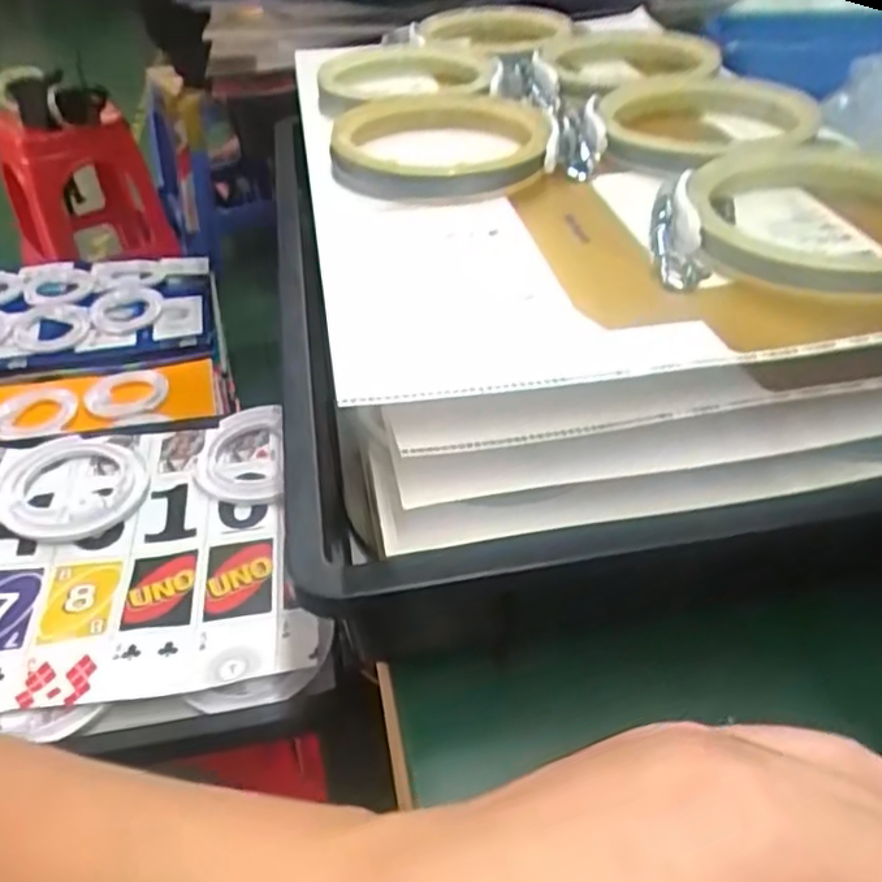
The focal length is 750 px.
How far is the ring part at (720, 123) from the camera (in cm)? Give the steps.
Edges: (606, 149), (819, 107)
Actual size ≈ 12.8 cm
Size in the image = √((819 − 606)² + (149 − 107)²) = 217 px
Distance = focal length × actual size ÷ size in the image = 750 × 12.8 ÷ 217 = 44.2 cm
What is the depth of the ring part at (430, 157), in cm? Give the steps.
Edges: (330, 147), (547, 147)
Actual size ≈ 12.5 cm
Size in the image = 547 − 330 = 217 px
Distance = focal length × actual size ÷ size in the image = 750 × 12.5 ÷ 217 = 43.2 cm
